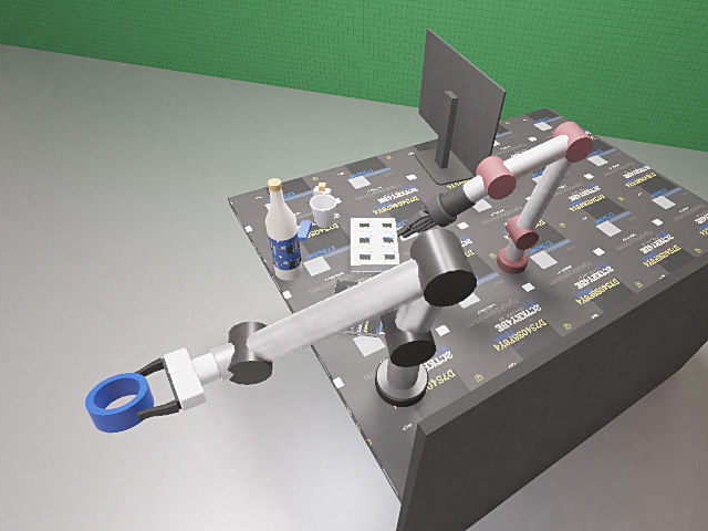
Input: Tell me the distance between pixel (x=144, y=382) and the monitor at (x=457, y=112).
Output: The direct distance between pixel (x=144, y=382) and the monitor at (x=457, y=112) works out to 1.19 metres.
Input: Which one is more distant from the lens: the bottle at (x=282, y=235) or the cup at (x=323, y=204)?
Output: In terms of distance to the camera, between the bottle at (x=282, y=235) and the cup at (x=323, y=204) the larger belongs to the cup.
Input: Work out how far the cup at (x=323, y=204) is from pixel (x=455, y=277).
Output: Measured in 3D, the distance from the cup at (x=323, y=204) to pixel (x=455, y=277) is 0.79 metres.
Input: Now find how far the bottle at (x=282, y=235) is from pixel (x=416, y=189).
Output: The distance separating pixel (x=416, y=189) and the bottle at (x=282, y=235) is roughly 0.60 metres.
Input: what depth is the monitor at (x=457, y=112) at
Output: The monitor at (x=457, y=112) lies at roughly 1.47 metres from the camera.
